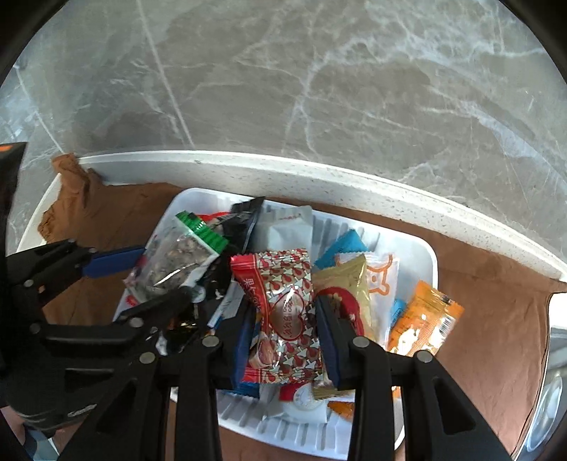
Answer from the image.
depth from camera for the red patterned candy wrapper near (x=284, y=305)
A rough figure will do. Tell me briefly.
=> The red patterned candy wrapper near (x=284, y=305) is at a depth of 11 centimeters.
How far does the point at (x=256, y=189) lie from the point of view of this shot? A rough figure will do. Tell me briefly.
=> From where the picture was taken, the point at (x=256, y=189) is about 21 centimeters away.
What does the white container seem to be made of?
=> Plastic
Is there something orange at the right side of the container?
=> Yes, there is an orange packet there.
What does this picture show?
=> A black gripper is over a white container full of assorted packets and wrappers, which sits on a brown cloth near a grey marbled surface.
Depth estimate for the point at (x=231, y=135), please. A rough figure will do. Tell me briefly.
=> The point at (x=231, y=135) sits 17 centimeters from the camera.
